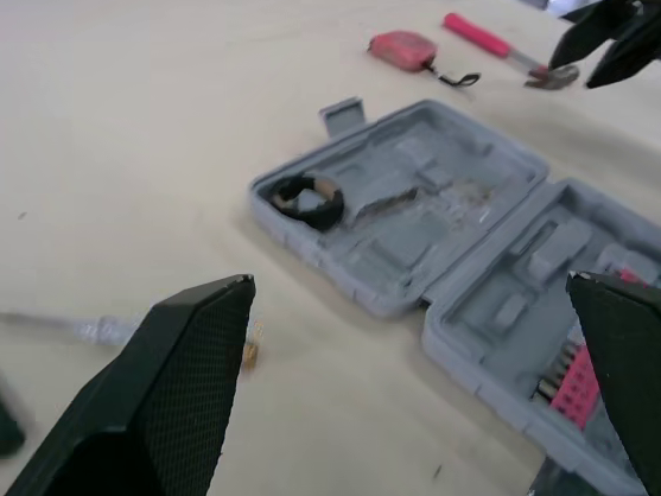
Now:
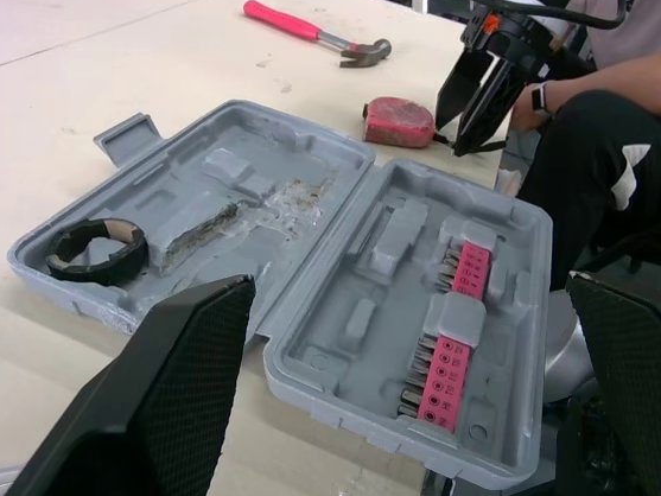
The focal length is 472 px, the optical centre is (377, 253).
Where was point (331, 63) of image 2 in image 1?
[518, 80]
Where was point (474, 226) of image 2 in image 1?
[636, 258]
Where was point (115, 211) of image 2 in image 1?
[322, 173]
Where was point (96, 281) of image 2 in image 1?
[306, 221]
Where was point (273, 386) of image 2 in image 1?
[427, 342]
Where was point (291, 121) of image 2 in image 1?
[475, 127]
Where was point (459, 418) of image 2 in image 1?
[589, 421]
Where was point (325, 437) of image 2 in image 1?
[460, 400]
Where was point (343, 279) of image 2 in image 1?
[499, 274]
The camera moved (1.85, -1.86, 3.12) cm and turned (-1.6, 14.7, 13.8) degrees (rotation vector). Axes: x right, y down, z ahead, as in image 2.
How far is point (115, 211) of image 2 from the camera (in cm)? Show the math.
In image 1: (322, 173)
Lens distortion: small
With the camera's turn undone = (322, 173) rotated by (1.6, -14.7, -13.8) degrees = (172, 185)
Shift in x = 172 - 115 = 57 px
Pixels from centre = 172 - 377 = -205 px
Depth = (focal length · move right - pixels from centre · move ahead) / shift = (472 · 1.85 - (-205) · 3.12) / 57 = (873.2 - (-639.6)) / 57 = 1512.8 / 57 = 26.5 cm
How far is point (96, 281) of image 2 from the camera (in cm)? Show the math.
In image 1: (306, 221)
Lens distortion: small
With the camera's turn undone = (306, 221) rotated by (1.6, -14.7, -13.8) degrees = (167, 239)
Shift in x = 167 - 96 = 71 px
Pixels from centre = 167 - 377 = -210 px
Depth = (focal length · move right - pixels from centre · move ahead) / shift = (472 · 1.85 - (-210) · 3.12) / 71 = (873.2 - (-655.2)) / 71 = 1528.4 / 71 = 21.5 cm
